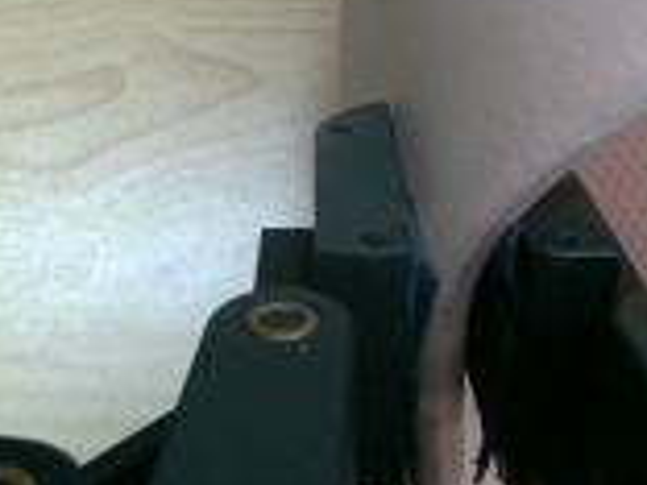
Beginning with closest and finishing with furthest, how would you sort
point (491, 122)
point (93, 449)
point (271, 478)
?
1. point (271, 478)
2. point (491, 122)
3. point (93, 449)

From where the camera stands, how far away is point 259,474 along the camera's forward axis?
60mm

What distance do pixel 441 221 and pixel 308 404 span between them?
2.8 cm

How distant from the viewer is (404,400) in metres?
0.084

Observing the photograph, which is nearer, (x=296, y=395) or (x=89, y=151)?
(x=296, y=395)

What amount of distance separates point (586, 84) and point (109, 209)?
0.108 m

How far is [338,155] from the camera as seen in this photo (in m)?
0.096

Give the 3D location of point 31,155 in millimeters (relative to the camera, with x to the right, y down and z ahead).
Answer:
(-54, -16, 167)

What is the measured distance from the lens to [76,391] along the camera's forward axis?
15.9cm

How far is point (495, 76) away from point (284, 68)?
0.094m

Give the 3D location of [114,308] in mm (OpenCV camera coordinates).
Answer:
(-37, 12, 162)

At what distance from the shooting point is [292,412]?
0.066 meters

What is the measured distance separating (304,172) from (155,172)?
0.028 meters

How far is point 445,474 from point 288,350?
29 millimetres

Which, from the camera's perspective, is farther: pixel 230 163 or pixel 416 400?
pixel 230 163

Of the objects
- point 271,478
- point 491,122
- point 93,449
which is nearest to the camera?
point 271,478

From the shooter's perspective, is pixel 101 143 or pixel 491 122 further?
pixel 101 143

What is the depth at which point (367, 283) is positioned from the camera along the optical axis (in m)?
0.081

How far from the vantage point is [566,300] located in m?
0.079

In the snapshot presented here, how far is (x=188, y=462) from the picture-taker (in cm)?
6.1

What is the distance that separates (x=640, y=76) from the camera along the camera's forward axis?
0.244 ft

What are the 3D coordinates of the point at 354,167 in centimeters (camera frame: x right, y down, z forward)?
(0.3, -0.8, 9.4)

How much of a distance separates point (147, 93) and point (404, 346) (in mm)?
105
